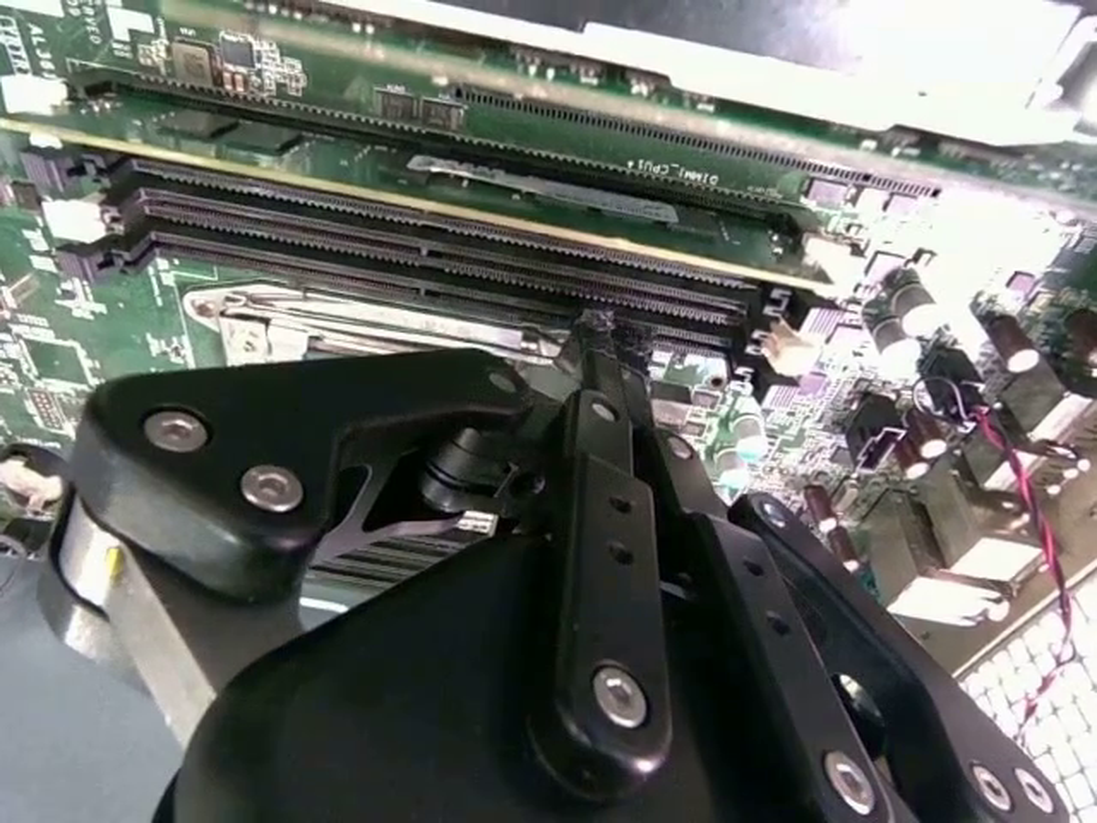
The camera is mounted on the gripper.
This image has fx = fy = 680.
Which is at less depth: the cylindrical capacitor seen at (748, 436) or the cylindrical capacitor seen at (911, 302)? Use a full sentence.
From the camera's viewpoint, the closer of the cylindrical capacitor seen at (748, 436) and the cylindrical capacitor seen at (911, 302) is the cylindrical capacitor seen at (911, 302).
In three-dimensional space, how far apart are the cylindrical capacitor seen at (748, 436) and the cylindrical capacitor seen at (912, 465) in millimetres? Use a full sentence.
The real-world distance between the cylindrical capacitor seen at (748, 436) and the cylindrical capacitor seen at (912, 465) is approximately 40 mm.
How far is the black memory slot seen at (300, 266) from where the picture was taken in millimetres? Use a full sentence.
In camera coordinates, the black memory slot seen at (300, 266) has a depth of 150 mm.
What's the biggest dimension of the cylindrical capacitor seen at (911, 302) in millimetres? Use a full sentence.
End to end, the cylindrical capacitor seen at (911, 302) spans about 12 mm.
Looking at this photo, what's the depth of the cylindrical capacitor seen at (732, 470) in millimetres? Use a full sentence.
The camera is separated from the cylindrical capacitor seen at (732, 470) by 176 mm.
